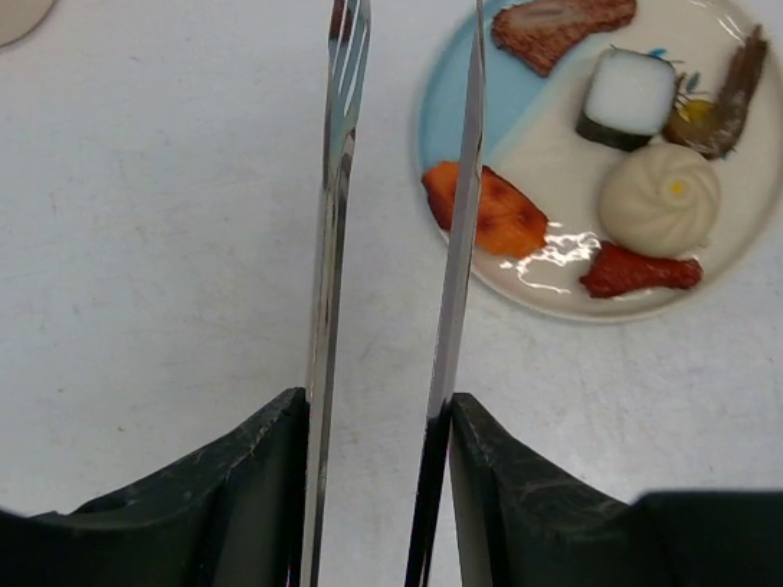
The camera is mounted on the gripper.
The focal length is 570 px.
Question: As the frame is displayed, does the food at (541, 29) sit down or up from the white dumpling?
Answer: Up

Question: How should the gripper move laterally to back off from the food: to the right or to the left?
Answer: Left

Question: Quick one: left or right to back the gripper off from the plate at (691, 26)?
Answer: Left

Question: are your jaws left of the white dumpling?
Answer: Yes

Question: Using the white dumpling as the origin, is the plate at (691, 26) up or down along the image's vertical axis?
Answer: Up

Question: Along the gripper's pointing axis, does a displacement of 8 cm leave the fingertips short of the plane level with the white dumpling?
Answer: Yes

